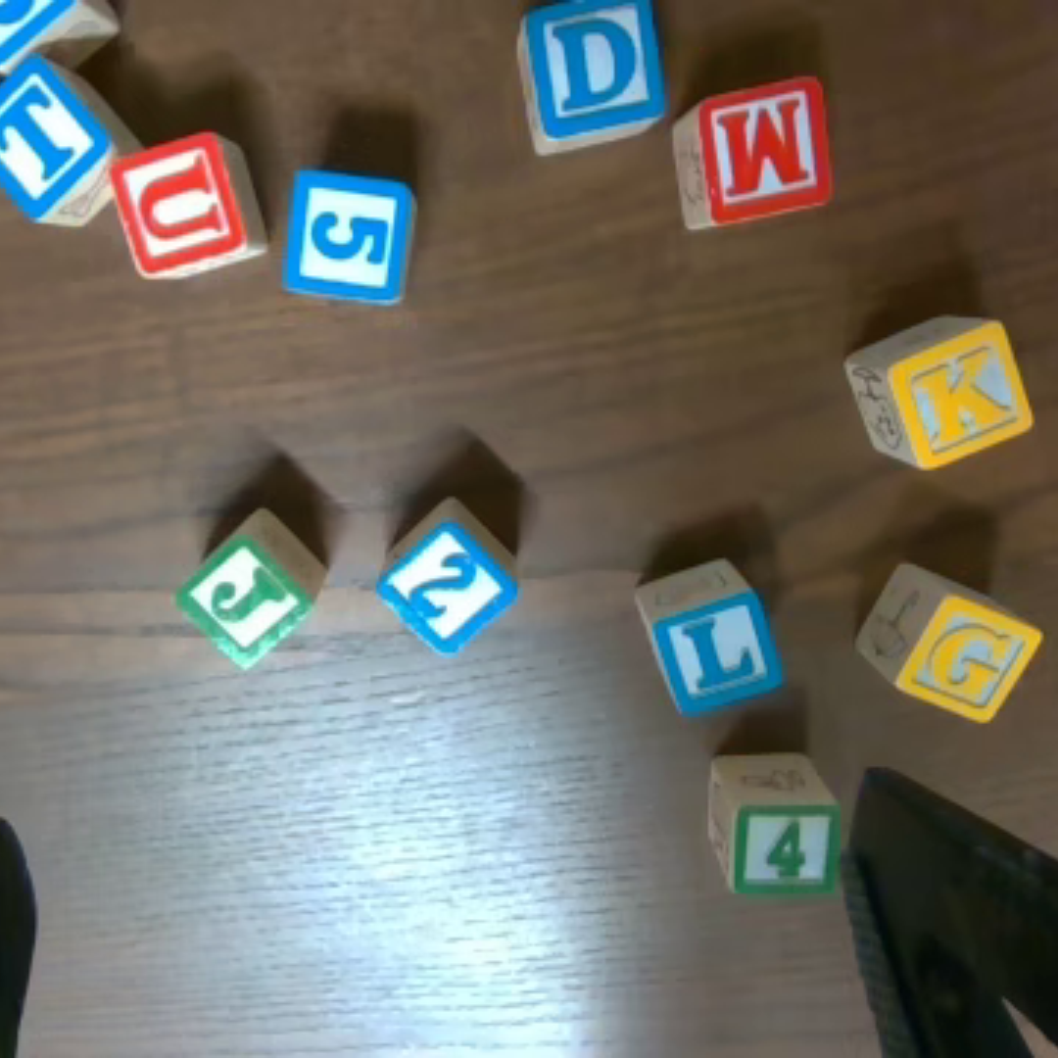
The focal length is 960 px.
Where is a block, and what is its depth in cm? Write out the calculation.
Location: (950, 645)
Opposite edges: (915, 698), (975, 594)
Size in pixels = √((975 - 915)² + (698 - 594)²) = 120 px
Physical size ≈ 3.3 cm
Depth = focal length × physical size / size in pixels = 960 × 3.3 / 120 = 26.4 cm
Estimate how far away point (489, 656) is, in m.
0.30
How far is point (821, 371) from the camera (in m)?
0.27
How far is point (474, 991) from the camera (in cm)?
33.4
